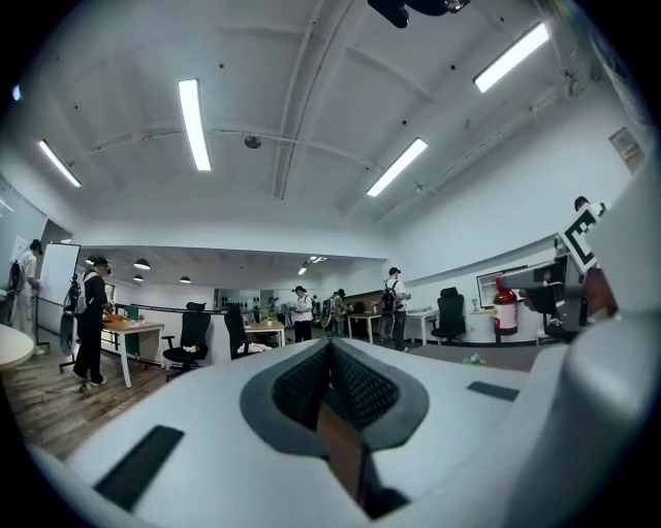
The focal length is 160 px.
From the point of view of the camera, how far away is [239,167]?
2389 millimetres

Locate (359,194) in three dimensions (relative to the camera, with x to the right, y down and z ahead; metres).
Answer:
(0.642, -1.466, 3.135)

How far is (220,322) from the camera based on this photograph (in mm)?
2110

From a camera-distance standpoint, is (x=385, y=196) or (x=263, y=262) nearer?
(x=385, y=196)

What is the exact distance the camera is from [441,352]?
29.10 inches

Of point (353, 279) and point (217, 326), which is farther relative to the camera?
point (353, 279)

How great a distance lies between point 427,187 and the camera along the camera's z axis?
8.165 feet

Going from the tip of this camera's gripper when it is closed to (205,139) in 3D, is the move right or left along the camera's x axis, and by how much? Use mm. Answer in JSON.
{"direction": "left", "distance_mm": 1403}

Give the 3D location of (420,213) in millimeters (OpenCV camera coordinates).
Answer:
(2040, -1100, 3123)

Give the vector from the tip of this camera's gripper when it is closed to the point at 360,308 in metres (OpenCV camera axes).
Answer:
(1.132, 1.637, 5.408)

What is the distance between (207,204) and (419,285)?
16.016 ft

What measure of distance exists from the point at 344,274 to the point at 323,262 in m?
0.934

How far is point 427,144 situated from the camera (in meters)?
1.487

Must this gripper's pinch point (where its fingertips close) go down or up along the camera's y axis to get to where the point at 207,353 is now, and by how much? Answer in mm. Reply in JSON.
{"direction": "down", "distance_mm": 1271}

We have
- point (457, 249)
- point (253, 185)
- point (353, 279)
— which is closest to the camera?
point (457, 249)

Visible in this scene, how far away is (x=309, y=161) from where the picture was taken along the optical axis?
2.442m

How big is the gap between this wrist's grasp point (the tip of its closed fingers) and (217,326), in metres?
2.831

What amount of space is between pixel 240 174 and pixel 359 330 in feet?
18.540

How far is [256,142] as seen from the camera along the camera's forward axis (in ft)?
4.643

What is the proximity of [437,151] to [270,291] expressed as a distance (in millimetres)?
5698

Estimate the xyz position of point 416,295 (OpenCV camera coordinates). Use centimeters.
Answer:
(202.0, 76.1, 331.4)

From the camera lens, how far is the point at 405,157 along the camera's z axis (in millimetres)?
1722

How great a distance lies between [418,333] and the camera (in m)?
3.175

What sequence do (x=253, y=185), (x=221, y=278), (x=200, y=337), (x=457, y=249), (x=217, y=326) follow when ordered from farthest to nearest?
(x=221, y=278) > (x=253, y=185) > (x=457, y=249) > (x=217, y=326) > (x=200, y=337)

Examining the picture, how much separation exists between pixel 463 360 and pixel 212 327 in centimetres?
297.8

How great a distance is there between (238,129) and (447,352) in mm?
3424

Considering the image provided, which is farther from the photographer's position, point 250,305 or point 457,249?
point 250,305
